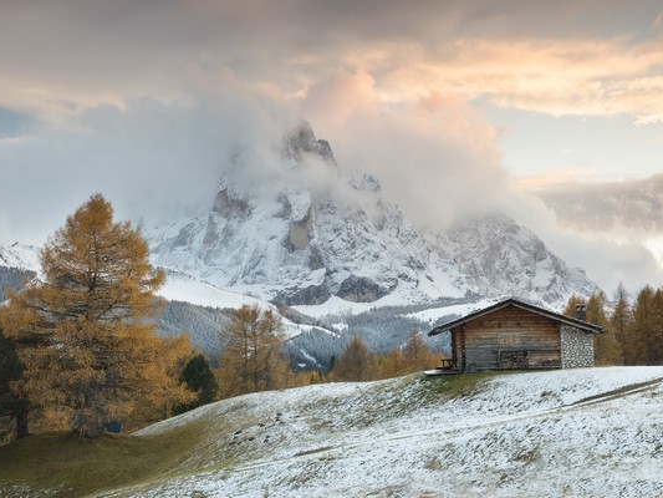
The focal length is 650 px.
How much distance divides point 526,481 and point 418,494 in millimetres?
3483

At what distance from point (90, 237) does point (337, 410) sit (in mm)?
18812

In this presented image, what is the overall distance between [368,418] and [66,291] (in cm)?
1919

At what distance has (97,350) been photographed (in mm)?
38663

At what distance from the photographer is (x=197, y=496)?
2505cm

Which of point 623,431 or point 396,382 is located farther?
point 396,382

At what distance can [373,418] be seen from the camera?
127ft

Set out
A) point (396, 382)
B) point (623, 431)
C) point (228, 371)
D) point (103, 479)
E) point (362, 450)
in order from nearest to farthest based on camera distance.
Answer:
point (623, 431) < point (362, 450) < point (103, 479) < point (396, 382) < point (228, 371)

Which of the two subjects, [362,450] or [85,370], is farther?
[85,370]

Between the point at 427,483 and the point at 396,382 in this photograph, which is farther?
the point at 396,382

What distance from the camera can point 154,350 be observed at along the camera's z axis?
39.2 m

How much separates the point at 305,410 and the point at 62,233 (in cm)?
1883

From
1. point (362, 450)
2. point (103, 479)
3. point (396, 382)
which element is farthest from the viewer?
point (396, 382)

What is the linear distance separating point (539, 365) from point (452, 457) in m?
25.7

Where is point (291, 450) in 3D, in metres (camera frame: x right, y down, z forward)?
(-2.04, 10.31, 33.33)

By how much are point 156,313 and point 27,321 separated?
7038mm

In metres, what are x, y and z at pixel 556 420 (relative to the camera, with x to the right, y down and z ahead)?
(8.37, 6.36, 23.93)

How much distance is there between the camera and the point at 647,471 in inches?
749

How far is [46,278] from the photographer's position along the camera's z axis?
127ft

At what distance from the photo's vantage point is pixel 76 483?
3466cm

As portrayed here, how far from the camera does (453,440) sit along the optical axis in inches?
992

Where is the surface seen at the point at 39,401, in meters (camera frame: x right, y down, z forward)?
(-16.73, 8.73, 37.47)

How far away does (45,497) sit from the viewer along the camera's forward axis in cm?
3381
